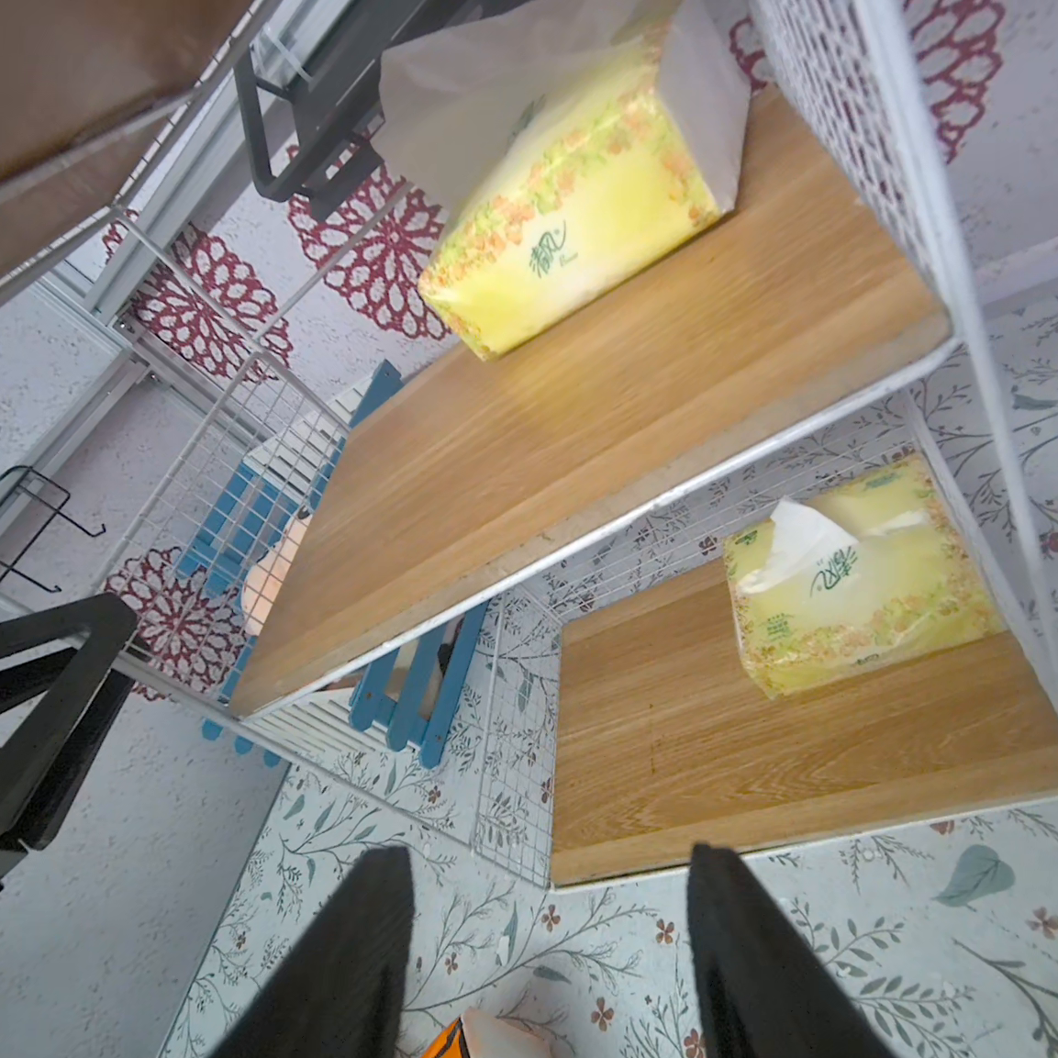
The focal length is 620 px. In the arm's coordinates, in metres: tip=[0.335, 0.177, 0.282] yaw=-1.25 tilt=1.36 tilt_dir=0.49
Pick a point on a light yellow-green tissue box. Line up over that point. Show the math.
Light yellow-green tissue box: pixel (881, 602)
Going straight down, the gripper lands: below the image
Error right in the image ≈ 0.052 m
Error up in the image ≈ 0.180 m
Image right, in the arm's axes = (cos(yaw), sin(yaw)) = (cos(-1.25), sin(-1.25)) = (0.315, -0.949)
Image up, in the arm's axes = (-sin(yaw), cos(yaw)) = (0.949, 0.315)
Move = error right × image right + error up × image up = 0.052 × (0.315, -0.949) + 0.180 × (0.949, 0.315) = (0.187, 0.007) m
Goal = tip + move = (0.335, 0.177) + (0.187, 0.007) = (0.522, 0.184) m
Length of the move = √(0.187² + 0.007²) = 0.187 m
Lined up already (within 0.02 m)? 0.187 ≥ 0.02, so no
